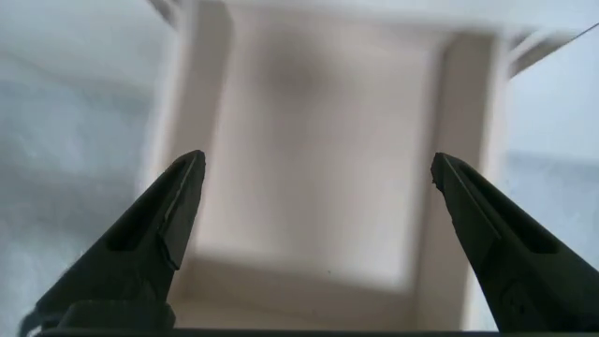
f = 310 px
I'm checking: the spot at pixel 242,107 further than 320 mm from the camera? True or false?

True.

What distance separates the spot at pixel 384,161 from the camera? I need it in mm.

Maybe 459 mm.

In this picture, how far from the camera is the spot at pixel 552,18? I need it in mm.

251 mm from the camera.

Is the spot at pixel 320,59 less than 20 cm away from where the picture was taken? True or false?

False.

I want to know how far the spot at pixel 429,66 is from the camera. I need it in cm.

46.4 cm from the camera.

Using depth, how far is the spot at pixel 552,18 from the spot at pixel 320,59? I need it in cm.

That's roughly 27.8 cm.

